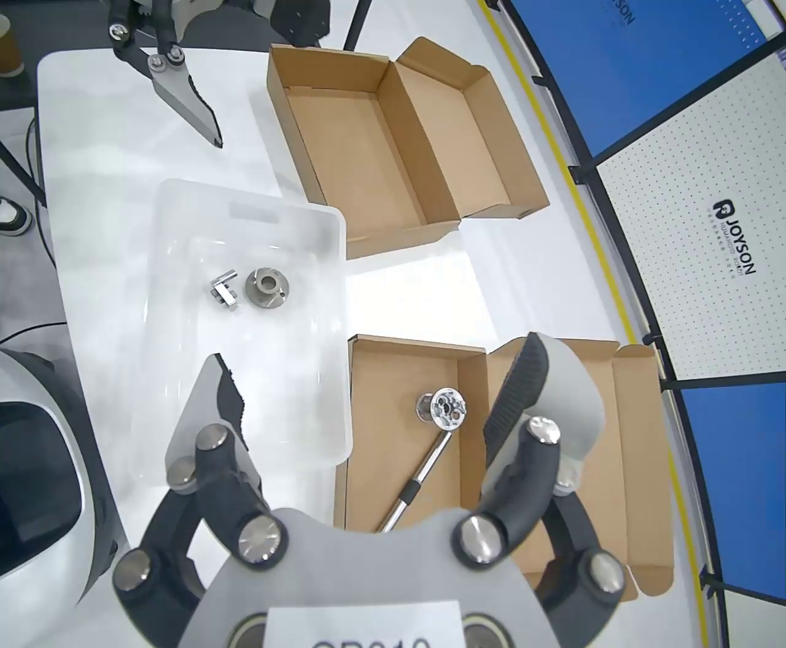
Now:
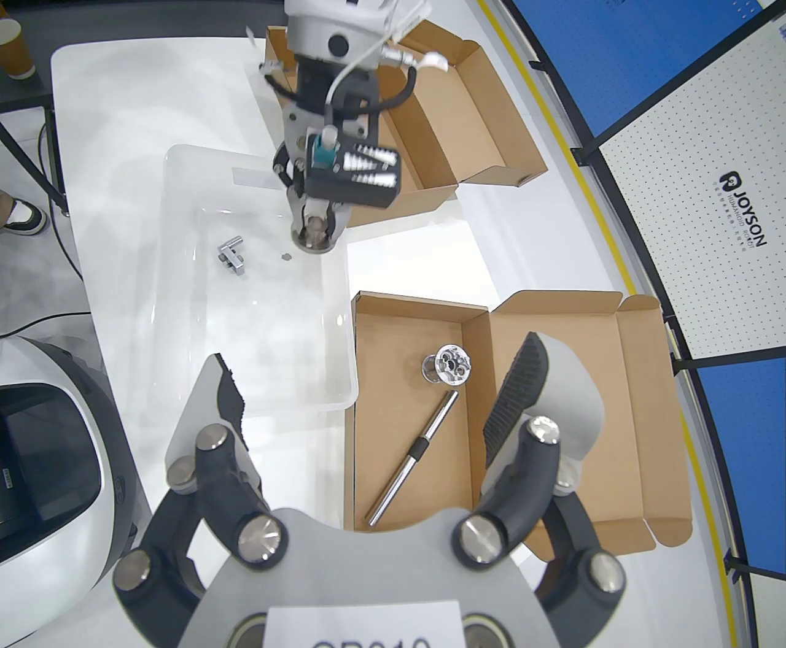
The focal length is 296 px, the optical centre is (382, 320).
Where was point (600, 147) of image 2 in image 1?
[598, 167]
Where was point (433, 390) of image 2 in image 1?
[427, 430]
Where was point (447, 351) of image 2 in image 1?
[443, 395]
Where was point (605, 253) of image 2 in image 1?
[597, 272]
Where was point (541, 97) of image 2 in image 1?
[542, 114]
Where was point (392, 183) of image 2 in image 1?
moved
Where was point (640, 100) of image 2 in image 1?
[640, 123]
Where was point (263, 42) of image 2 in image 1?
[266, 58]
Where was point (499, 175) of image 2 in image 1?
[503, 211]
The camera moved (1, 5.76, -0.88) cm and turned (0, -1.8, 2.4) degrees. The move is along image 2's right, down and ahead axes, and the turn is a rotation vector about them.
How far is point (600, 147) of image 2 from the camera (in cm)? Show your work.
Same point in image 1: (598, 167)
Lens distortion: too large to triangulate
Depth by eye ≈ 169.7 cm
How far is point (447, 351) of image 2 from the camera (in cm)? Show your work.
Same point in image 1: (443, 395)
Lens distortion: small
Without the rotation = (443, 395) rotated by (0, 1.8, -2.4) degrees = (456, 393)
Parallax in y = 393 - 351 = 42 px
Pixels from centre = 393 - 320 = 73 px
Depth = (focal length × move down - pixels from centre × move ahead) / parallax = (296 × 5.76 - 73 × (-0.88)) / 42 = (1704.96 - (-64.24)) / 42 = 1769.2 / 42 = 42.1 cm
